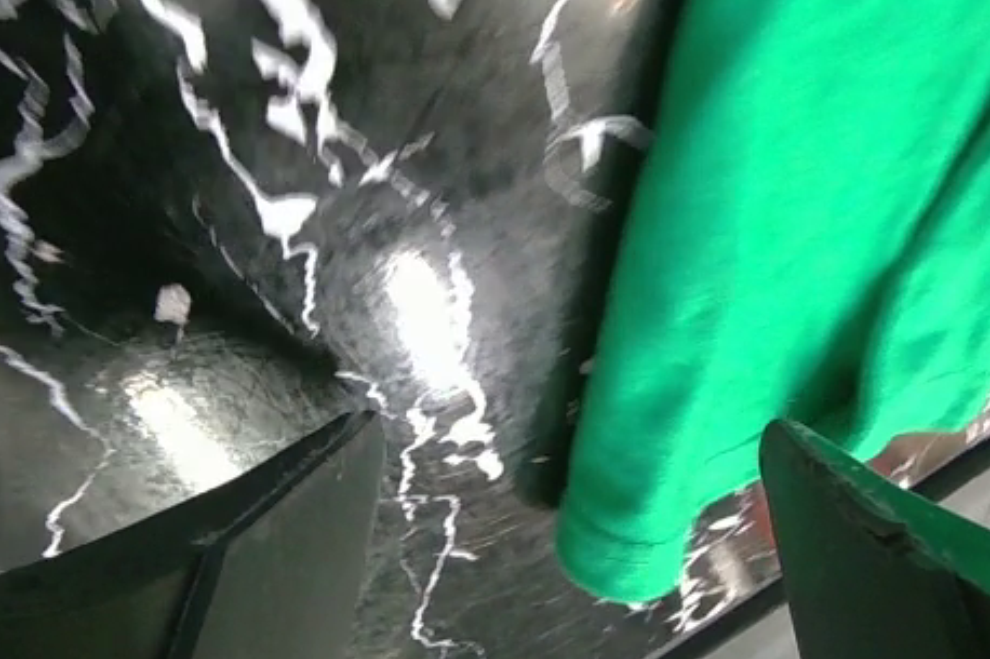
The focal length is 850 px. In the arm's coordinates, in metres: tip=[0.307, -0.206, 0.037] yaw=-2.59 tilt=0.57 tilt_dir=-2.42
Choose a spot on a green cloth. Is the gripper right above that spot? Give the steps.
Green cloth: pixel (956, 7)
Going straight down, the gripper lands at: (499, 344)
Gap right in the image ~ 0.099 m
Gap up in the image ~ 0.050 m
Image right, in the arm's axes = (cos(yaw), sin(yaw)) = (cos(-2.59), sin(-2.59)) = (-0.852, -0.524)
Image up, in the arm's axes = (-sin(yaw), cos(yaw)) = (0.524, -0.852)
Move = gap right * image right + gap up * image up = 0.099 * (-0.852, -0.524) + 0.050 * (0.524, -0.852) = (-0.058, -0.094) m
Target = tip + move = (0.307, -0.206) + (-0.058, -0.094) = (0.249, -0.300) m
Length of the move = sqrt((-0.058)**2 + (-0.094)**2) = 0.110 m
Lined up (within 0.02 m)? 0.110 >= 0.02, so no
